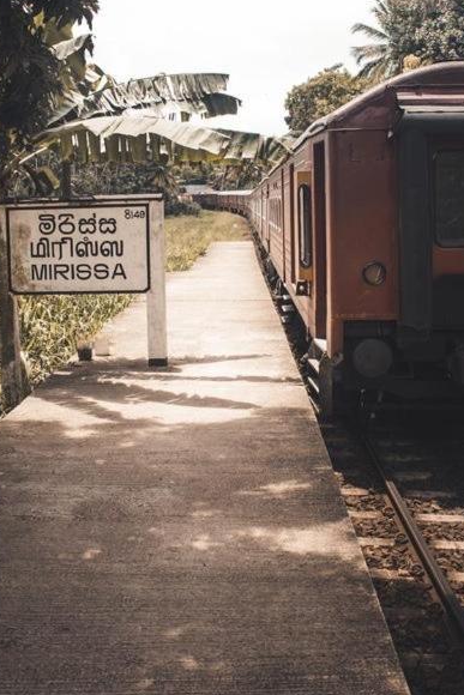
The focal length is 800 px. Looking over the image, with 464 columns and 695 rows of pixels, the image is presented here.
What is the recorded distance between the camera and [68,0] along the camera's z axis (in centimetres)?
504

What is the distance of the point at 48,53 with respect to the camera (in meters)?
5.39

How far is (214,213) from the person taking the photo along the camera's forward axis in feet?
221

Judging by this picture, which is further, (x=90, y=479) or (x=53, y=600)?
(x=90, y=479)

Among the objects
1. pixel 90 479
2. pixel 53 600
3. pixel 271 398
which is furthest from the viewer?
pixel 271 398

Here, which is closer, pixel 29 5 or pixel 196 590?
pixel 196 590

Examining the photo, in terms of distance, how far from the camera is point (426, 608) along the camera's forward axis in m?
4.66

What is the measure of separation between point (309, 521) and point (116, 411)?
294 centimetres

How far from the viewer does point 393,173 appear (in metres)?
6.52

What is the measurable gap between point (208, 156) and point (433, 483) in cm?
462

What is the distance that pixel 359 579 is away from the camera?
4.12 meters

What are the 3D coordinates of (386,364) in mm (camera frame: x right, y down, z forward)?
(1264, 134, 6623)

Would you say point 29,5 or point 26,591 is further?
point 29,5

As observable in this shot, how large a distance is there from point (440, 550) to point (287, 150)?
569 cm

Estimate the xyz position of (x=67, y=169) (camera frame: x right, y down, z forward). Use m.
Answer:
(-1.95, -2.11, 9.32)

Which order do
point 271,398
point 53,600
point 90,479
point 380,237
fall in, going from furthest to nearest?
point 271,398
point 380,237
point 90,479
point 53,600

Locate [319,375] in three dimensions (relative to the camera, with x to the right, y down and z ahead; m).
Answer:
(0.77, 0.24, 7.16)

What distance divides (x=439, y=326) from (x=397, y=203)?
1.09 m

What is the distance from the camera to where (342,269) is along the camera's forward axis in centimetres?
662

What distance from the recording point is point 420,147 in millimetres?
6234

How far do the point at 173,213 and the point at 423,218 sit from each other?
5543cm

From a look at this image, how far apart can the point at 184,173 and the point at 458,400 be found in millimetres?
69896

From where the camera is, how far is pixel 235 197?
2380 inches
